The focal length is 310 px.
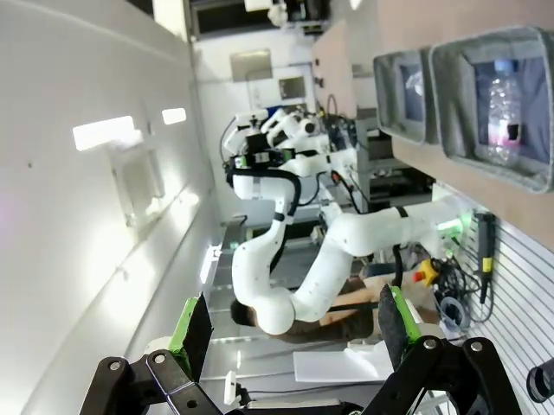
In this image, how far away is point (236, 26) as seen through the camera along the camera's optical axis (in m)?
5.361

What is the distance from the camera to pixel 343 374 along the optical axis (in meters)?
0.920

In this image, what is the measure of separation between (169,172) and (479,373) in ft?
13.373

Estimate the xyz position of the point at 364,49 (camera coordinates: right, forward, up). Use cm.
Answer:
(55.3, 171.8, 102.8)

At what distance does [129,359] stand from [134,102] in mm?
2514

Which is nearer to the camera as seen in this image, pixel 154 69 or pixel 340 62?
pixel 340 62

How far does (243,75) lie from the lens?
570.7 cm

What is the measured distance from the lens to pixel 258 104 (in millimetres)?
5868

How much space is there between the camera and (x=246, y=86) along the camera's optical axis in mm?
5767

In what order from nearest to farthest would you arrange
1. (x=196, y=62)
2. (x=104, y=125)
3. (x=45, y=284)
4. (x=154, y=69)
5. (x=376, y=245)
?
(x=376, y=245) < (x=45, y=284) < (x=104, y=125) < (x=154, y=69) < (x=196, y=62)

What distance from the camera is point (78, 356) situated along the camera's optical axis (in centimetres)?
155.5

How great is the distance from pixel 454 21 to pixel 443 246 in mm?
646

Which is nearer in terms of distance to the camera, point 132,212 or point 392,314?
point 392,314

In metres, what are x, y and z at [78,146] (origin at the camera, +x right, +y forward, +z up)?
(-1.426, 1.953, 0.505)

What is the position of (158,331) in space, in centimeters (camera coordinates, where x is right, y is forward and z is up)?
(-110.4, 273.9, -109.6)

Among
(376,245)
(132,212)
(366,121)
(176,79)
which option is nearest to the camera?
(376,245)

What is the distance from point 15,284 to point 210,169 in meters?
4.898

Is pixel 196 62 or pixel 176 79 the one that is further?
pixel 196 62

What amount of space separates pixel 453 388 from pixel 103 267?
2.417m

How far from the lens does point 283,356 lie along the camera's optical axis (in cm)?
350.9

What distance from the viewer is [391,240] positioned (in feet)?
2.797

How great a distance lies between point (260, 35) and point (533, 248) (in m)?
6.193

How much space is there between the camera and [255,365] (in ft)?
11.264
